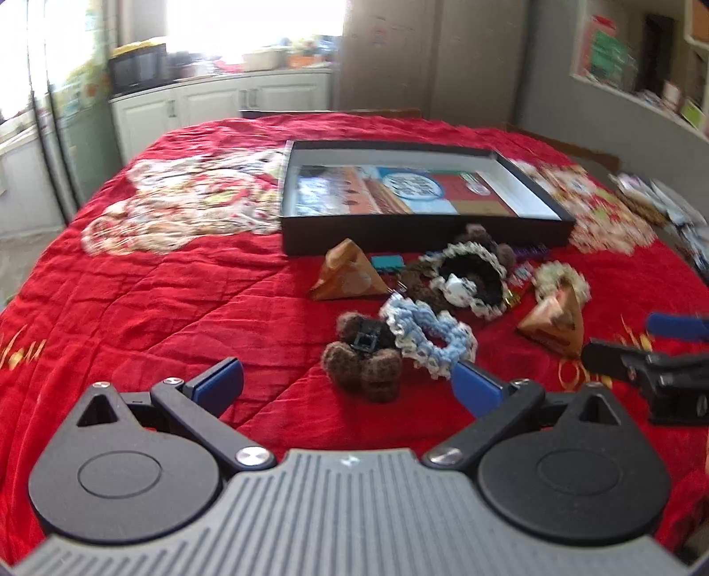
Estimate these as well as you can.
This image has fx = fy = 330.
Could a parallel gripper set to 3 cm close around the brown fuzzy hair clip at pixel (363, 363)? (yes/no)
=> No.
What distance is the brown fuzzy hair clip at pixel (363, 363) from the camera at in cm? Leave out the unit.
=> 18.0
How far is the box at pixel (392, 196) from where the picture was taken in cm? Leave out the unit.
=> 37.6
